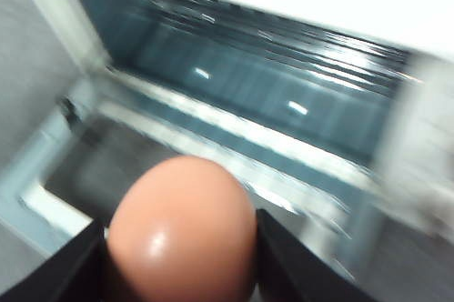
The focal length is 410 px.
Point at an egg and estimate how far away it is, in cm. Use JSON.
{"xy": [179, 275], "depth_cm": 9.3}
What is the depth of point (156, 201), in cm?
10.4
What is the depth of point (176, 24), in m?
0.448
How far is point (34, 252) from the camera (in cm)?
38.3
